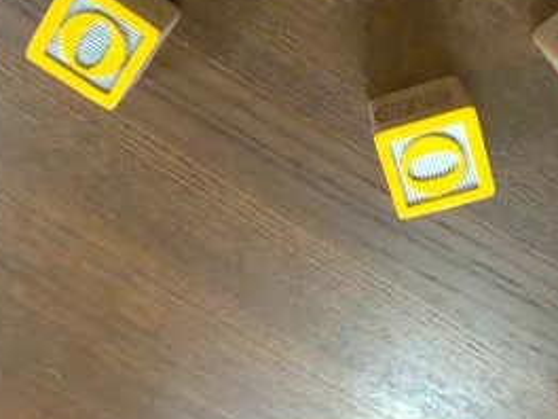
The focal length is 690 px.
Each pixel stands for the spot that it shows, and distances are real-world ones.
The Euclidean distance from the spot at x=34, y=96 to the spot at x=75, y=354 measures 0.112 m.
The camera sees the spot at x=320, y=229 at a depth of 0.252 m.
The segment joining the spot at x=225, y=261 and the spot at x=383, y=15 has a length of 0.108 m.
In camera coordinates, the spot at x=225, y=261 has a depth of 0.261 m.
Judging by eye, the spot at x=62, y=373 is 0.294 m from the camera.
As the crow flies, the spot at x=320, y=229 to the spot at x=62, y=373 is 0.129 m.
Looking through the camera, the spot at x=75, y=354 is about 0.288 m away.
